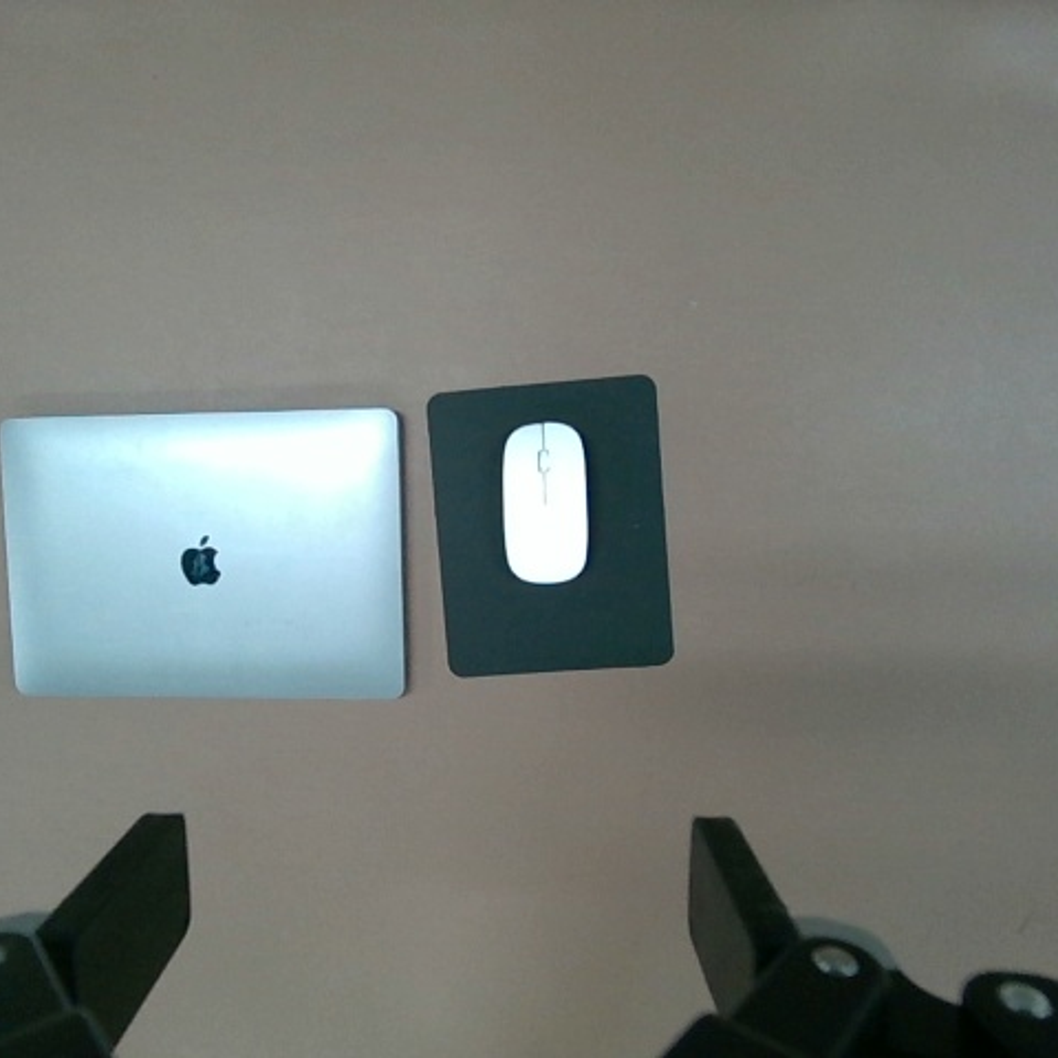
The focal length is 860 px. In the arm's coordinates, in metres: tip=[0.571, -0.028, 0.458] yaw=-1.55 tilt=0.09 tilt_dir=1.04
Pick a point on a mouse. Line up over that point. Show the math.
Mouse: pixel (545, 503)
Going straight down, the gripper lands at: (528, 598)
Offset right in the picture ≈ 0.013 m
Offset up in the picture ≈ 0.069 m
Picture right, in the arm's axes = (cos(yaw), sin(yaw)) = (cos(-1.55), sin(-1.55)) = (0.021, -1.000)
Picture up, in the arm's axes = (-sin(yaw), cos(yaw)) = (1.000, 0.021)
Move = offset right × picture right + offset up × picture up = 0.013 × (0.021, -1.000) + 0.069 × (1.000, 0.021) = (0.069, -0.012) m
Goal = tip + move = (0.571, -0.028) + (0.069, -0.012) = (0.640, -0.040) m
Distance to move = √(0.069² + (-0.012)²) = 0.070 m
Lined up before moving (within 0.02 m)? 0.070 ≥ 0.02, so no
